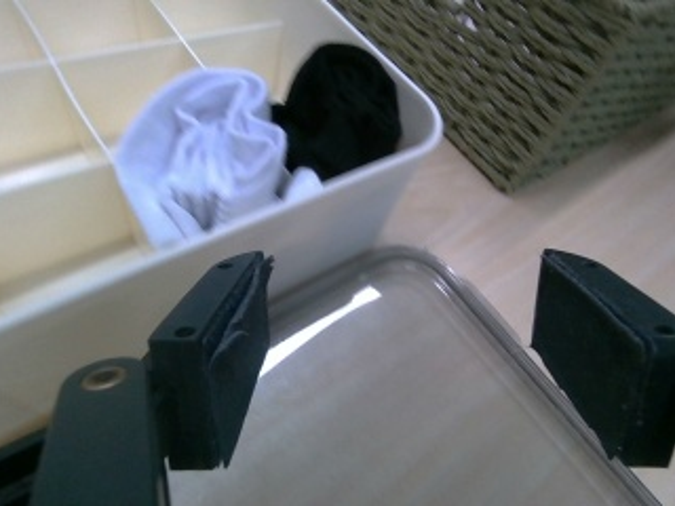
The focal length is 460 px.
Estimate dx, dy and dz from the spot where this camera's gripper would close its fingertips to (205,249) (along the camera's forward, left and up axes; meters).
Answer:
(0.023, 0.053, 0.008)

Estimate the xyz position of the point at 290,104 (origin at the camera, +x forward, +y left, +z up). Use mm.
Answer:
(197, 20, 64)

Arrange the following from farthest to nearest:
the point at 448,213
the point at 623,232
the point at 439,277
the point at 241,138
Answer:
the point at 623,232 > the point at 448,213 > the point at 439,277 > the point at 241,138

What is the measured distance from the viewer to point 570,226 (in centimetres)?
27.8

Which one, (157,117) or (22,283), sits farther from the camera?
(22,283)

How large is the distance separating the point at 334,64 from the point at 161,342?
165 millimetres

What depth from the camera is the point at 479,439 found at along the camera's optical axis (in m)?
0.19

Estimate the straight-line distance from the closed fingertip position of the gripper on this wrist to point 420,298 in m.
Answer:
0.12

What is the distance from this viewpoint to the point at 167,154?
165mm

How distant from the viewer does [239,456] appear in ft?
0.56

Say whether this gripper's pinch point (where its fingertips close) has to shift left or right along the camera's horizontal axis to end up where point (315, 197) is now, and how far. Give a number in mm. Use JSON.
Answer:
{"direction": "left", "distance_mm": 22}

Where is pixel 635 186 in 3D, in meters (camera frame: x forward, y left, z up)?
(0.314, -0.213, 0.047)

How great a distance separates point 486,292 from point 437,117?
0.329ft

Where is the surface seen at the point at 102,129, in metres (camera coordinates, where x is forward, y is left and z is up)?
(0.236, 0.119, 0.063)

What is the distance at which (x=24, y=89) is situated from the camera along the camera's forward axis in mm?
200

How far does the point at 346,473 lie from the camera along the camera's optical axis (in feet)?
0.57

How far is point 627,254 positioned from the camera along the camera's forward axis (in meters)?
0.28

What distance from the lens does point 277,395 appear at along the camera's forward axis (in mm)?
187

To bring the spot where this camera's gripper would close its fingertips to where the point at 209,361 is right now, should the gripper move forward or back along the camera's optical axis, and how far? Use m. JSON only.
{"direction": "back", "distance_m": 0.043}

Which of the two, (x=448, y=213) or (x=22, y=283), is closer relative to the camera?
(x=22, y=283)

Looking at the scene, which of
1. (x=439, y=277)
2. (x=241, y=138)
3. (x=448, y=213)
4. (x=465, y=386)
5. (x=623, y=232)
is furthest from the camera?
(x=623, y=232)

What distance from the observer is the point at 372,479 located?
17.6cm

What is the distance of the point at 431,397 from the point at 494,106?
17.0 centimetres

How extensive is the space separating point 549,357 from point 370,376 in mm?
114

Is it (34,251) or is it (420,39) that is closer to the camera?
(34,251)

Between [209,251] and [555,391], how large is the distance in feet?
0.56

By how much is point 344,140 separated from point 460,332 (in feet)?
0.35
